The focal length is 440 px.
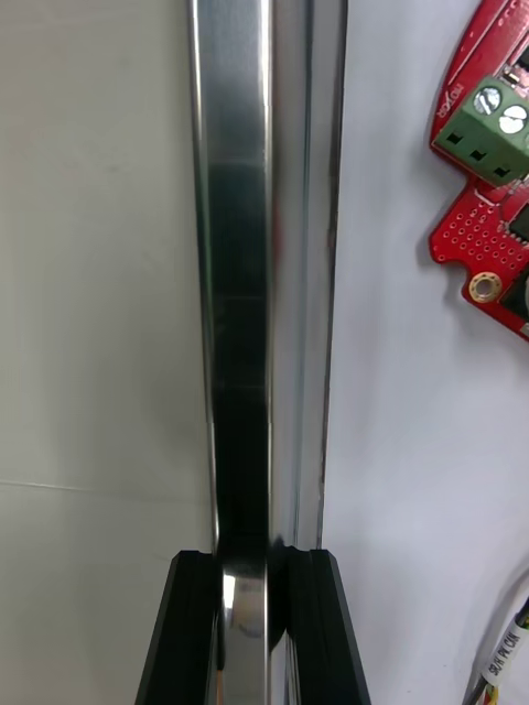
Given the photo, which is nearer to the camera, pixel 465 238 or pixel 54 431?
pixel 465 238

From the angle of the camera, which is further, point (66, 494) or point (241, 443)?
point (66, 494)

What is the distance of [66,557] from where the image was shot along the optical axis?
0.454 ft

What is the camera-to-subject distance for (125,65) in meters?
0.089

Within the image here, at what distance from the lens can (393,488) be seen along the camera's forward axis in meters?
0.117

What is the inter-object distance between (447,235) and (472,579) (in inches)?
3.90

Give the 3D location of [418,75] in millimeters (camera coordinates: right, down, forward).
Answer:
(32, -55, 85)

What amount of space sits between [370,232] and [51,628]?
168 mm

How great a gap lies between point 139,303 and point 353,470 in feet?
0.231

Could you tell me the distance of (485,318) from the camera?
100 mm

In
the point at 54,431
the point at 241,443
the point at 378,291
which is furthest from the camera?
the point at 54,431

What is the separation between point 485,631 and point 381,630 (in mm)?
31

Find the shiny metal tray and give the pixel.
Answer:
(238, 274)

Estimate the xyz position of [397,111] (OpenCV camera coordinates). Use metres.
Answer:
(0.029, -0.049, 0.088)

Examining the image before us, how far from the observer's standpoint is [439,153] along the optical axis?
0.089 meters

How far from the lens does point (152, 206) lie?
0.322 feet

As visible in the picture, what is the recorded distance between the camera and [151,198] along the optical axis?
0.321 feet

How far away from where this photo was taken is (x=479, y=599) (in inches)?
4.99
